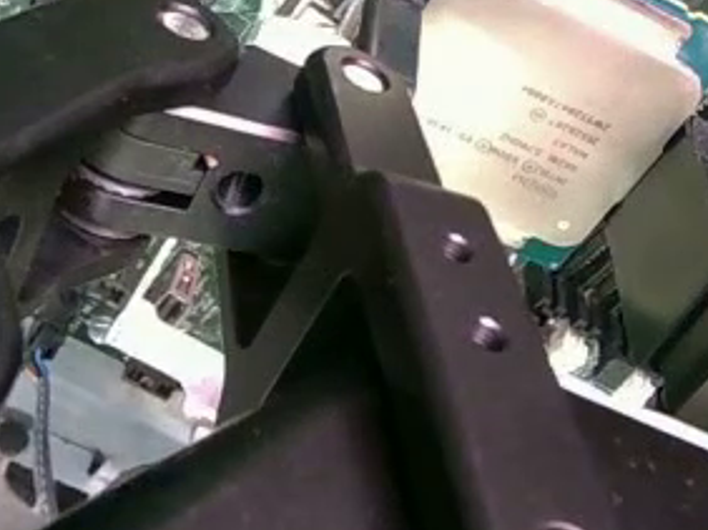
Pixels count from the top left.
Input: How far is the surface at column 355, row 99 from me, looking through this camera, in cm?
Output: ~10.7 cm
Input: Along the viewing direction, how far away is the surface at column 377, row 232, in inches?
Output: ~3.4 in
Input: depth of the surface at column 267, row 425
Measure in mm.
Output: ~73 mm
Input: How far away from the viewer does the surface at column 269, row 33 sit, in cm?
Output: ~12.6 cm
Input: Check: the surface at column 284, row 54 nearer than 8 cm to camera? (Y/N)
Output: N
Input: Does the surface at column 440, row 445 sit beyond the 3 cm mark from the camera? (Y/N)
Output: Y
